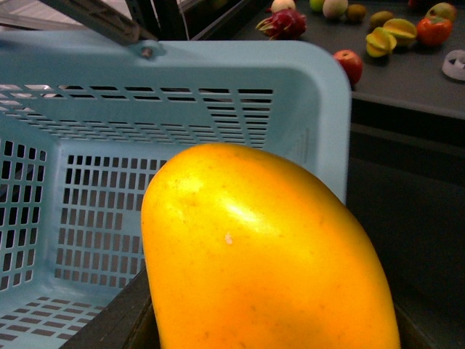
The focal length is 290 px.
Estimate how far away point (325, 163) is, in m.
0.16
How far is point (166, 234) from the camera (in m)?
0.07
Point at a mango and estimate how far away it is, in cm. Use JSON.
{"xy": [261, 254], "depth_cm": 6.0}
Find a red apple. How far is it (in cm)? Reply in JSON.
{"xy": [350, 65], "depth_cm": 72.3}
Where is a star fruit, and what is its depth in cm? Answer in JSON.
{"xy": [389, 40], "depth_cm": 80.8}
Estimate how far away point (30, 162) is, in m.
0.37
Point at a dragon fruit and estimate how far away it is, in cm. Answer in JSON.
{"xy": [283, 24], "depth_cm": 88.4}
